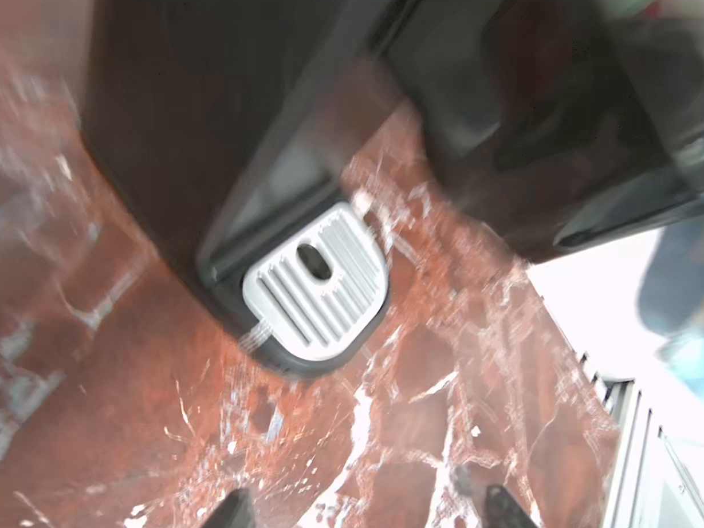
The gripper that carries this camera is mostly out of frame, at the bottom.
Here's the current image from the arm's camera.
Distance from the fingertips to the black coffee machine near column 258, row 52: 12.2 cm.
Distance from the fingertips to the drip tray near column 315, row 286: 15.4 cm.
